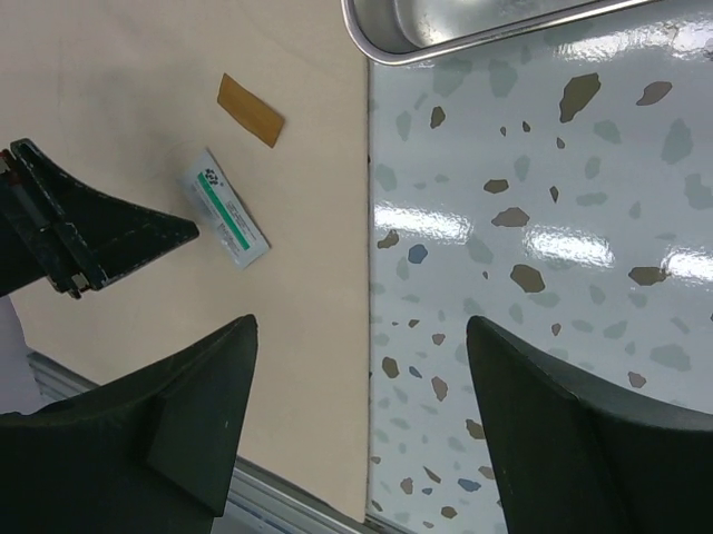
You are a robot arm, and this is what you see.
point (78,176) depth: 44cm
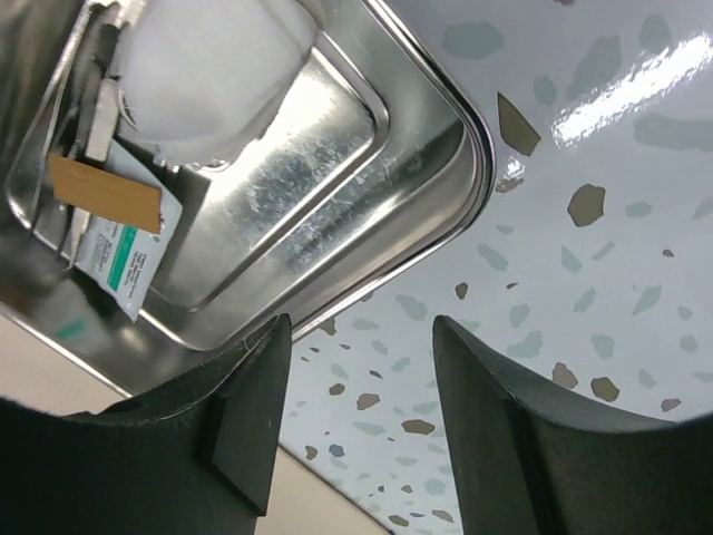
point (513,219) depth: 19cm
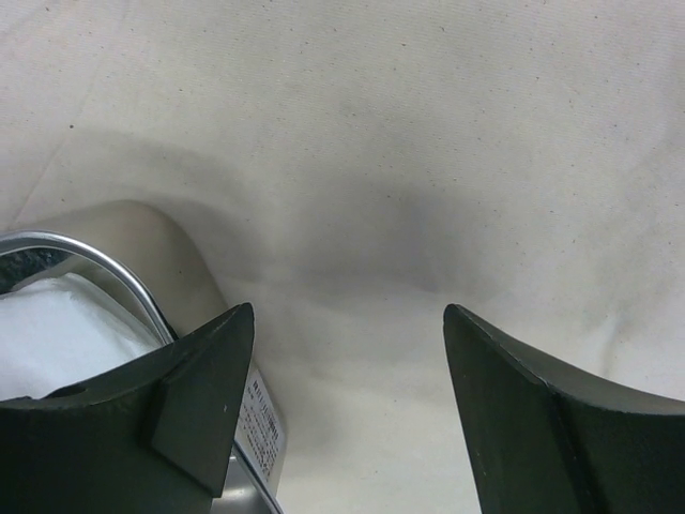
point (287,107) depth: 13cm
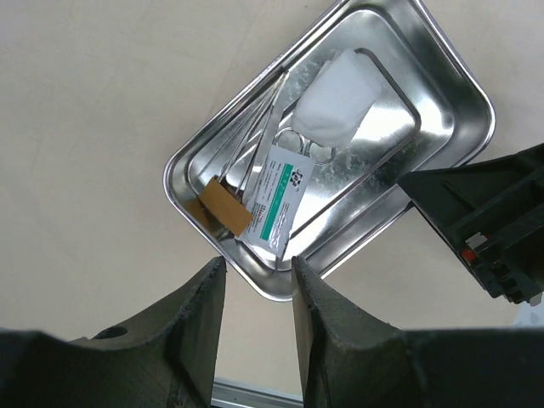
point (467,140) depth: 29cm
